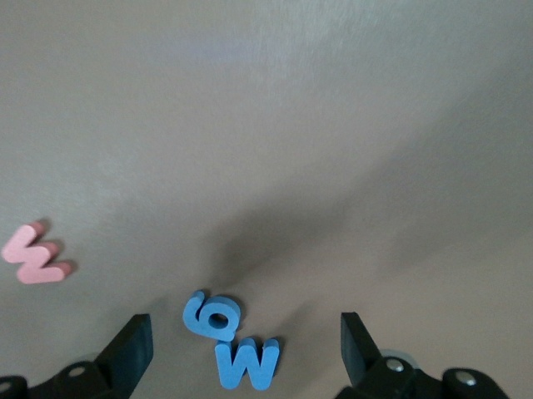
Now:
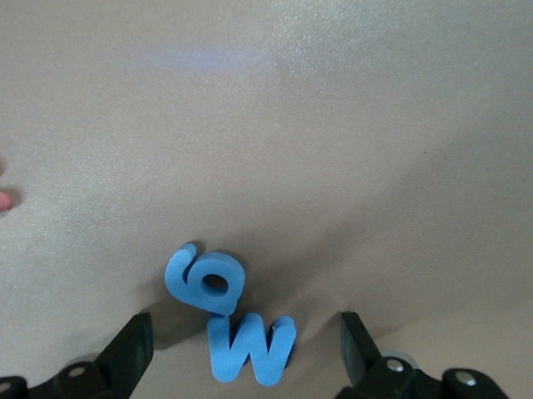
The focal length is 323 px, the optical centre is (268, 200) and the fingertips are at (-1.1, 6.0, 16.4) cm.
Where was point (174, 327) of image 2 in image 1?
[190, 350]
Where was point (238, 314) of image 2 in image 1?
[236, 340]
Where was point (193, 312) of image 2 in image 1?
[204, 340]
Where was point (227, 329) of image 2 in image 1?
[229, 351]
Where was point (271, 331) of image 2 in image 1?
[261, 350]
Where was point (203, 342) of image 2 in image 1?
[212, 361]
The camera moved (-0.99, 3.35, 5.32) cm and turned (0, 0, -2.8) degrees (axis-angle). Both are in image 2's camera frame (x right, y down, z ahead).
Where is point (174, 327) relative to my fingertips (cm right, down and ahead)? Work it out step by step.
Match in image 1: (190, 350)
Lens distortion: small, but the parallax is too slight for a reliable depth
Depth by eye ~ 14.6 cm
Right of the camera = (x - centre x) * depth / focal length = (174 - 268) * 14.6 / 323 = -4.2 cm
Down from the camera = (y - centre y) * depth / focal length = (327 - 200) * 14.6 / 323 = 5.7 cm
Offset = (right, down, depth) - fingertips = (-4.2, 5.7, 14.6) - (-1.1, 6.0, 16.4) = (-3.1, -0.3, -1.8) cm
Is that point where the fingertips would close? maybe
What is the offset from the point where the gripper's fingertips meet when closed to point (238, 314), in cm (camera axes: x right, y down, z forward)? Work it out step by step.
Match in image 1: (236, 340)
Lens distortion: small
Without the rotation = (236, 340) rotated by (0, 0, 2.8) degrees = (229, 338)
Parallax in y = 338 - 314 = 24 px
Pixels from centre = 338 - 200 = 138 px
Depth = (focal length * move down - pixels from centre * move ahead) / parallax = (323 * 3.35 - 138 * 5.32) / 24 = (1082.05 - 734.16) / 24 = 347.89 / 24 = 14.5 cm
Right of the camera = (x - centre x) * depth / focal length = (238 - 268) * 14.5 / 323 = -1.3 cm
Down from the camera = (y - centre y) * depth / focal length = (314 - 200) * 14.5 / 323 = 5.1 cm
Offset = (right, down, depth) - fingertips = (-1.3, 5.1, 14.5) - (-1.1, 6.0, 16.4) = (-0.2, -0.9, -1.9) cm
Is that point where the fingertips would close? maybe
